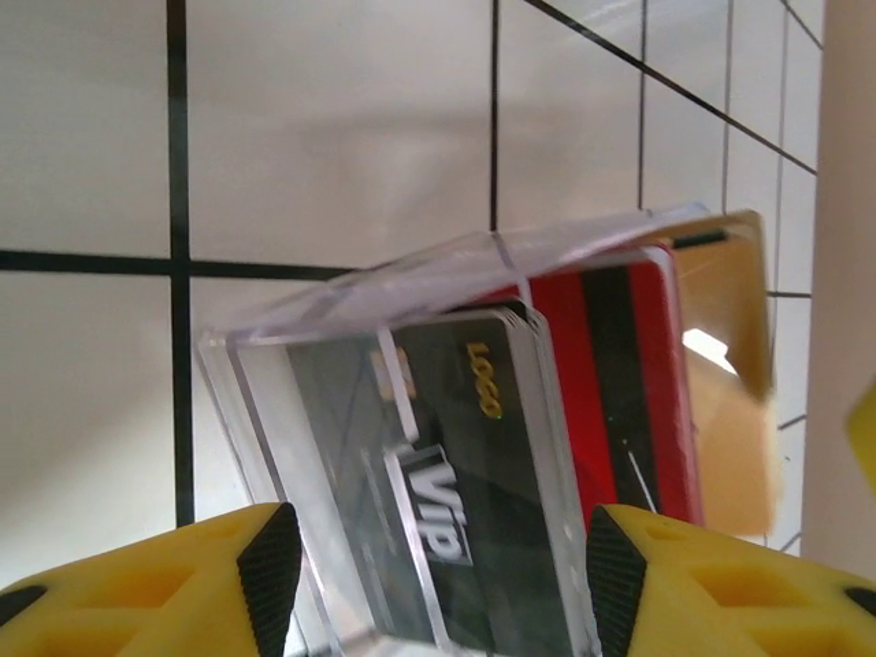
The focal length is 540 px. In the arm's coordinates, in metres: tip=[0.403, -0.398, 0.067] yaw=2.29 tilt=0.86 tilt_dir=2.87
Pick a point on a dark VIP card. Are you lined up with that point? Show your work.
Dark VIP card: at (466, 453)
Going straight down, the gripper lands at: (285, 464)
Gap right in the image: about 0.018 m
Gap up in the image: about 0.008 m
Image right, in the arm's axes = (cos(yaw), sin(yaw)) = (cos(2.29), sin(2.29)) = (-0.659, 0.752)
Image up, in the arm's axes = (-sin(yaw), cos(yaw)) = (-0.752, -0.659)
Move = gap right * image right + gap up * image up = 0.018 * (-0.659, 0.752) + 0.008 * (-0.752, -0.659) = (-0.018, 0.008) m
Target = tip + move = (0.403, -0.398) + (-0.018, 0.008) = (0.385, -0.390) m
Length of the move = sqrt((-0.018)^2 + 0.008^2) = 0.01970 m
Lined up (within 0.02 m)? 0.01970 < 0.02, so yes
